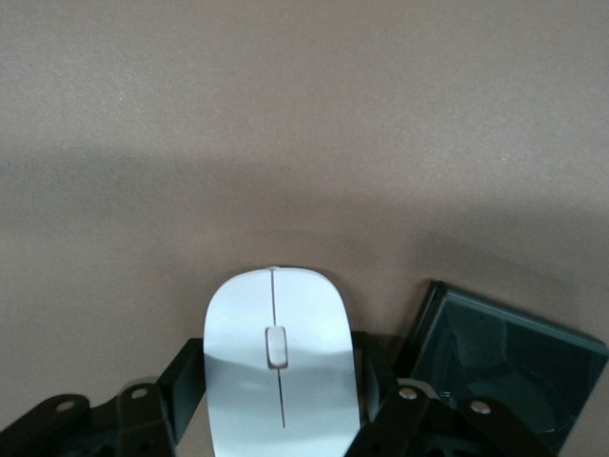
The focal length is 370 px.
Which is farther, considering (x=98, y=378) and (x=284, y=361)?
(x=98, y=378)

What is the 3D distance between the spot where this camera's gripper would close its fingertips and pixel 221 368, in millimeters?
40

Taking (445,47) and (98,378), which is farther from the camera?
(98,378)

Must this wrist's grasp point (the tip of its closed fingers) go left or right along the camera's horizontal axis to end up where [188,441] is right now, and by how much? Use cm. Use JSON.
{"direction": "left", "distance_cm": 4.2}

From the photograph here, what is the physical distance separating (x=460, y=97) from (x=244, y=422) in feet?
0.474

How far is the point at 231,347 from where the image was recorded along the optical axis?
13.3 cm

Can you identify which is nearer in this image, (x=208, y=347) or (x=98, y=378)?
(x=208, y=347)

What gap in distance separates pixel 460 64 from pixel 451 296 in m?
0.087

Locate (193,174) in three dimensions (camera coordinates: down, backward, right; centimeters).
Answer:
(-2.3, -14.3, -4.4)

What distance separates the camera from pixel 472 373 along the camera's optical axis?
0.143 m

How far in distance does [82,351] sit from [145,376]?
0.028m

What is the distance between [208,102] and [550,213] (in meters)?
0.140

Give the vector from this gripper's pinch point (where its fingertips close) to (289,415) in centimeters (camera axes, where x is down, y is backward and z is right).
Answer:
(0.4, 3.2, 0.4)

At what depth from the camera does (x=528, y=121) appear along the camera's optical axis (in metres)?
0.140

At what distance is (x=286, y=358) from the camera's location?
132 mm

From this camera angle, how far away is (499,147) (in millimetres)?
141

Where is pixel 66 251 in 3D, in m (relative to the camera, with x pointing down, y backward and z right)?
(0.008, -0.148, -0.098)

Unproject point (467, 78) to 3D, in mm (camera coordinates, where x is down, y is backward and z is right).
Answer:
(-58, -137, 60)

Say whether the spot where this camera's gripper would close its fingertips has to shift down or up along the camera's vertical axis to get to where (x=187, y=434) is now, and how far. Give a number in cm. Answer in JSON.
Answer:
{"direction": "down", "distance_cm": 2.7}

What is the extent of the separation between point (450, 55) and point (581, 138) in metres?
0.060

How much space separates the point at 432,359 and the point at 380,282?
35 millimetres

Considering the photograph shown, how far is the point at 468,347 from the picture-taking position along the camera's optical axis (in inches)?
5.57

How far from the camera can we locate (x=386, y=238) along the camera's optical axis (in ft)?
0.482

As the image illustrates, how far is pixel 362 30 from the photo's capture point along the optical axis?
135 mm

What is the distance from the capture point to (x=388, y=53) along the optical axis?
13.6 cm
